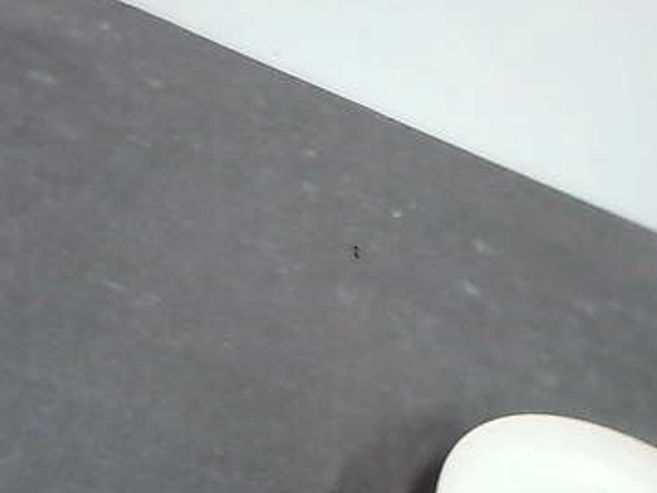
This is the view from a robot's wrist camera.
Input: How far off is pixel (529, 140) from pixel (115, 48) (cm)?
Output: 35.0
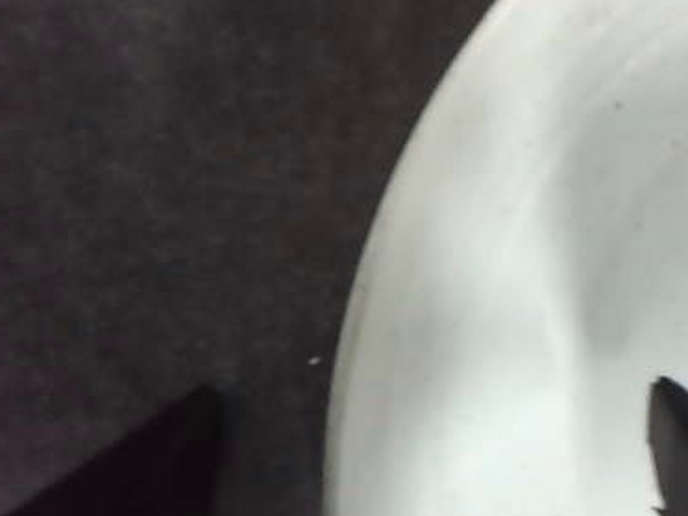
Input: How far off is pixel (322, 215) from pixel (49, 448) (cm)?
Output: 5.2
